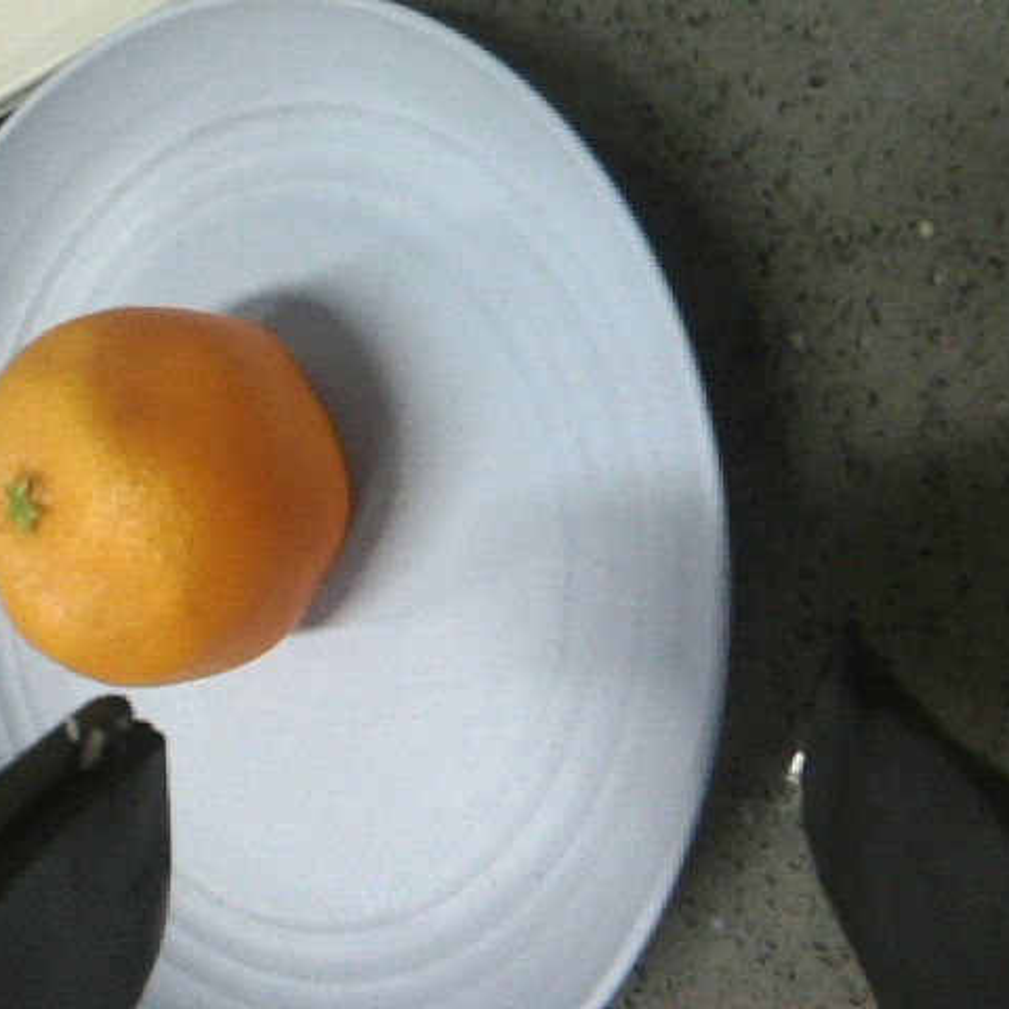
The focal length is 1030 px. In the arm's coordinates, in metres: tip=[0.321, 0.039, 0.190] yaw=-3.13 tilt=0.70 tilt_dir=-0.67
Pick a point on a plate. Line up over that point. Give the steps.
Plate: at (436, 799)
Spot straight below the gripper: (671, 697)
Offset right in the picture ≈ -0.059 m
Offset up in the picture ≈ -0.027 m
Picture right, in the arm's axes = (cos(yaw), sin(yaw)) = (cos(-3.13), sin(-3.13)) = (-1.000, -0.012)
Picture up, in the arm's axes = (-sin(yaw), cos(yaw)) = (0.012, -1.000)
Move = offset right · picture right + offset up · picture up = -0.059 · (-1.000, -0.012) + (-0.027) · (0.012, -1.000) = (0.059, 0.028) m
Target = tip + move = (0.321, 0.039) + (0.059, 0.028) = (0.380, 0.067) m
Length of the move = √(0.059² + 0.028²) = 0.065 m
Lined up before moving (within 0.02 m)? 0.065 ≥ 0.02, so no
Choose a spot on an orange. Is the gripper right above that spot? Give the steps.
Orange: at (160, 484)
Spot straight below the gripper: (671, 697)
Offset right in the picture ≈ -0.075 m
Offset up in the picture ≈ 0.036 m
Picture right, in the arm's axes = (cos(yaw), sin(yaw)) = (cos(-3.13), sin(-3.13)) = (-1.000, -0.012)
Picture up, in the arm's axes = (-sin(yaw), cos(yaw)) = (0.012, -1.000)
Move = offset right · picture right + offset up · picture up = -0.075 · (-1.000, -0.012) + 0.036 · (0.012, -1.000) = (0.075, -0.035) m
Target = tip + move = (0.321, 0.039) + (0.075, -0.035) = (0.396, 0.004) m
Length of the move = √(0.075² + (-0.035)²) = 0.083 m
Lined up (within 0.02 m)? 0.083 ≥ 0.02, so no
